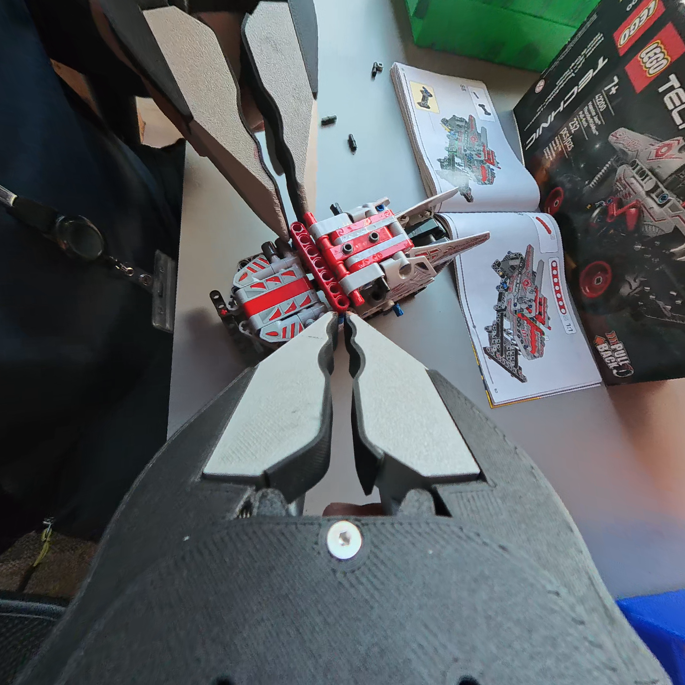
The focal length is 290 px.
The vehicle @ column 278, row 296 and the green bin @ column 500, row 29 differ in depth, and the closer of them is the vehicle.
The camera is separated from the surface at column 463, row 450 by 70 mm.
Looking through the camera, the open instruction booklet @ column 500, row 296 is about 274 mm away.
